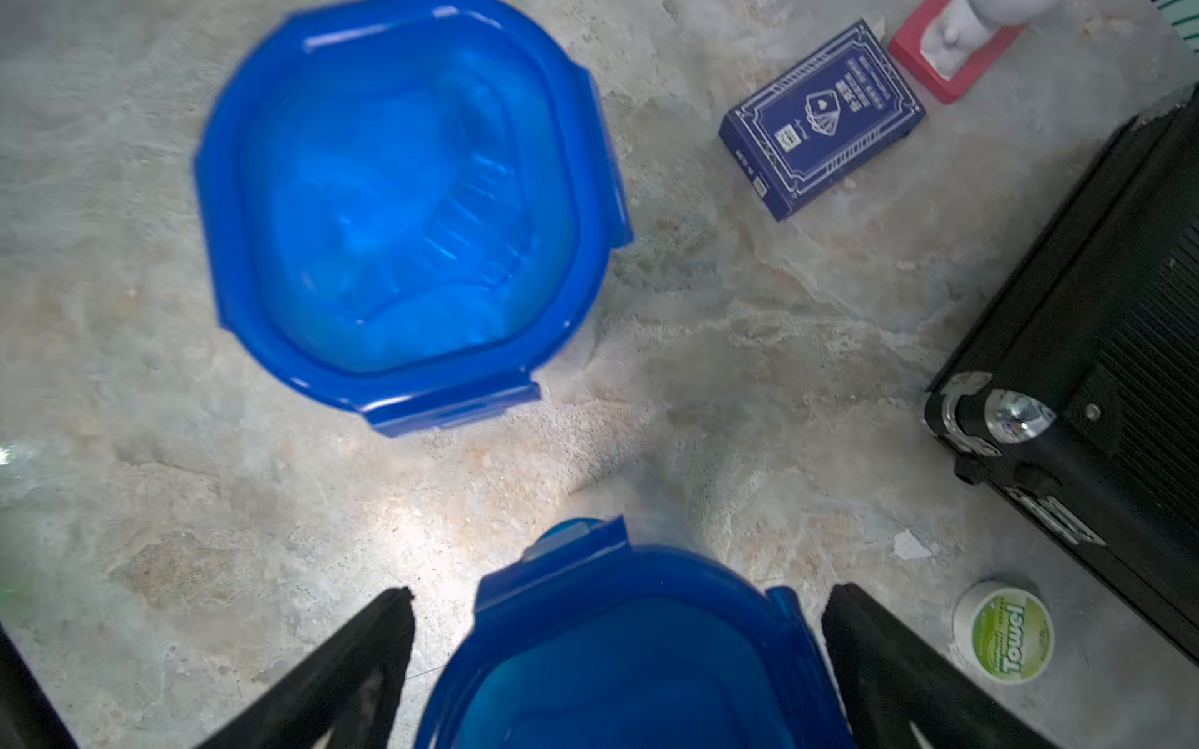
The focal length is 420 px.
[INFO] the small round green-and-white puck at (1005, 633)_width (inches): 2
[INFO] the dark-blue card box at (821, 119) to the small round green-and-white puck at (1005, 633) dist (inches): 11
